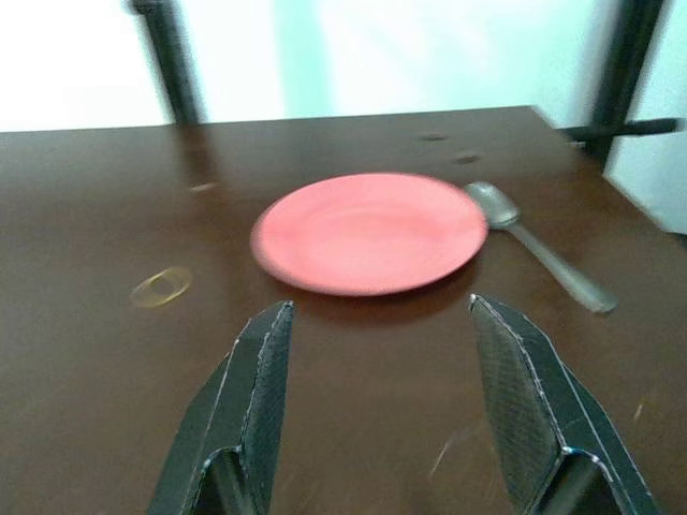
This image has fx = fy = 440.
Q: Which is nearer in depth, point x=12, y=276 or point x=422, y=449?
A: Point x=422, y=449 is nearer.
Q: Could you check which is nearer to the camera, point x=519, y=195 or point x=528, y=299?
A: That's point x=528, y=299.
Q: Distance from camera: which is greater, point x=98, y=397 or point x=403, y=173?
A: Point x=403, y=173 is the farther one.
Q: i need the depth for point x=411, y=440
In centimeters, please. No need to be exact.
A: 23 centimetres.
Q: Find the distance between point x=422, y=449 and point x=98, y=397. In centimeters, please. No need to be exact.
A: About 20 centimetres apart.
